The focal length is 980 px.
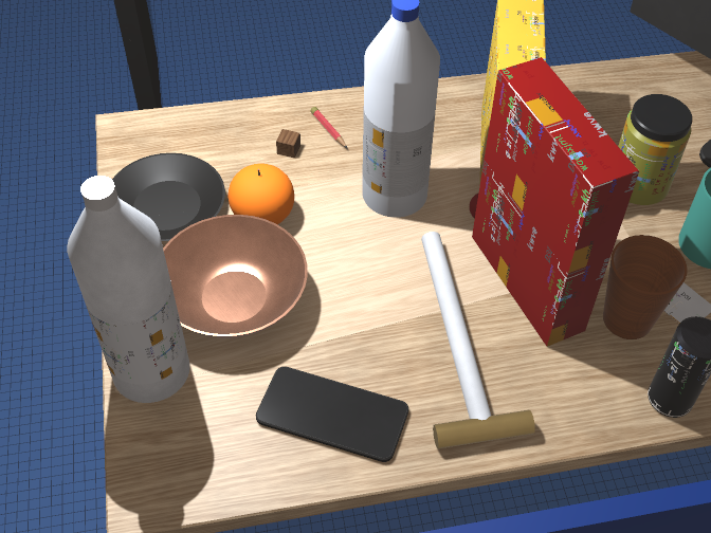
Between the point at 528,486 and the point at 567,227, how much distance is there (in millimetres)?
1149

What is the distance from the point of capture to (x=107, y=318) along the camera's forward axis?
3.267 feet

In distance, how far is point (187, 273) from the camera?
1.22m

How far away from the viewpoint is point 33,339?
7.442ft

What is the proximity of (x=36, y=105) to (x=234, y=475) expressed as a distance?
195.0cm

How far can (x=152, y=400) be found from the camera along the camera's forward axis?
3.674 ft

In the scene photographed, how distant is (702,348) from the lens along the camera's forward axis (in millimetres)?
1012

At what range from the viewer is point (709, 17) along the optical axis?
4.317 feet

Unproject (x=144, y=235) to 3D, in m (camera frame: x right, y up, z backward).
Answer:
(-0.201, 0.030, -0.948)

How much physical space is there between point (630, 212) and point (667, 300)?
22.9cm

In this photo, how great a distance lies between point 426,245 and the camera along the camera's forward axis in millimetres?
1240

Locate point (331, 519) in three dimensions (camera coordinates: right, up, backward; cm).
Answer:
(-4.8, -51.5, -200.3)

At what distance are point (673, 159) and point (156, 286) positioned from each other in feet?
2.21

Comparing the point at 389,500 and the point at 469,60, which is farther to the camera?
the point at 469,60

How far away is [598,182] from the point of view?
95.2 centimetres
